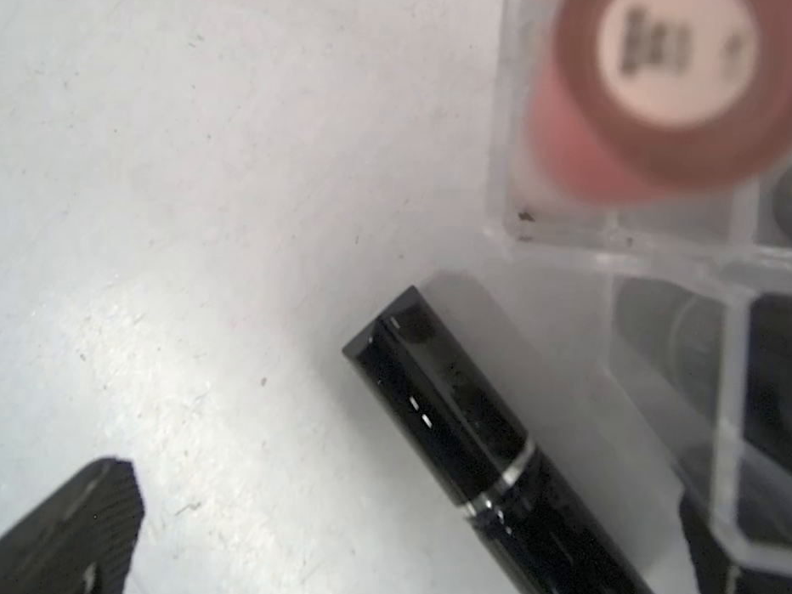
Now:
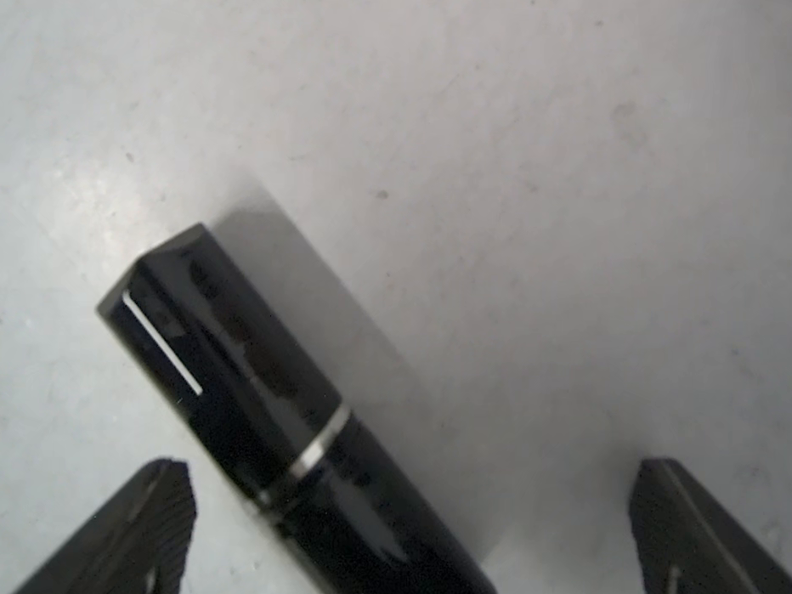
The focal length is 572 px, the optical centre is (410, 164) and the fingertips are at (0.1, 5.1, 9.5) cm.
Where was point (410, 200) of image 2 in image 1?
[279, 385]
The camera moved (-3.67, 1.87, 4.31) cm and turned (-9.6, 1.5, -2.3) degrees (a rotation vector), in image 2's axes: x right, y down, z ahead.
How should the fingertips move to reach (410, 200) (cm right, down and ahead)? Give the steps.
Same point in image 1: (279, 385)
Lens distortion: small
Without the rotation = (279, 385) rotated by (9.6, -1.5, 2.3) degrees = (263, 276)
Shift in x = 263 - 410 = -147 px
Pixels from centre = 263 - 410 = -147 px
Depth = (focal length * move right - pixels from centre * move ahead) / shift = (572 * (-3.67) - (-147) * 4.31) / (-147) = (-2099.24 - (-633.57)) / (-147) = -1465.67 / (-147) = 10.0 cm
Right of the camera = (x - centre x) * depth / focal length = (410 - 410) * 10.0 / 572 = 0.0 cm
Down from the camera = (y - centre y) * depth / focal length = (200 - 164) * 10.0 / 572 = 0.6 cm
Offset = (right, down, depth) - fingertips = (0.0, 0.6, 10.0) - (0.1, 5.1, 9.5) = (-0.1, -4.5, 0.5) cm
Between the fingers? no
